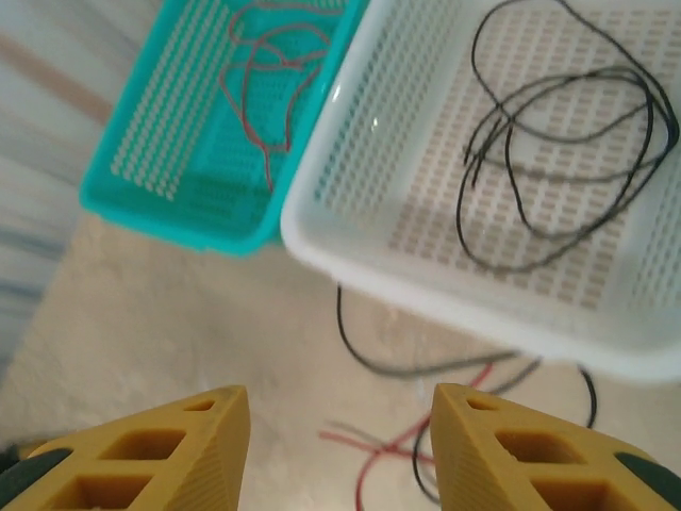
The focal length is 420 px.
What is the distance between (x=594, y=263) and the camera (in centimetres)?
30.5

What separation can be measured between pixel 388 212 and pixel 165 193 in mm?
281

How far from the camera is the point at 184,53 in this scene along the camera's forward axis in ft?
1.610

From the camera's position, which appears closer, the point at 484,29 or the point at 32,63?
the point at 484,29

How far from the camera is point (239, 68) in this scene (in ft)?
1.749

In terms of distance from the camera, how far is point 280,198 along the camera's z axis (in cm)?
32.0

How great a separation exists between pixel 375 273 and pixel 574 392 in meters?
0.169

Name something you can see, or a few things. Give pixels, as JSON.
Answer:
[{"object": "white basket", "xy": [426, 272]}]

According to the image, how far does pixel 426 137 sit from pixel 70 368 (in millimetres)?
507

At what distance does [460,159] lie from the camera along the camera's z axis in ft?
1.224

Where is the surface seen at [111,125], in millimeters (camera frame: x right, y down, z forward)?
(-244, -137, 448)

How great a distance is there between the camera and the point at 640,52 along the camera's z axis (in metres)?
0.333

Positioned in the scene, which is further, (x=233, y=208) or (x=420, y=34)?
(x=233, y=208)

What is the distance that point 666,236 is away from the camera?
10.35 inches

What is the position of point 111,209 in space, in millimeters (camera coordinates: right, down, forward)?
(-219, -42, 403)

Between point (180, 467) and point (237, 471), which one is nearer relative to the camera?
point (180, 467)

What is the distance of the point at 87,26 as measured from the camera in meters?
0.601

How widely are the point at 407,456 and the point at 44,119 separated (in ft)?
2.107
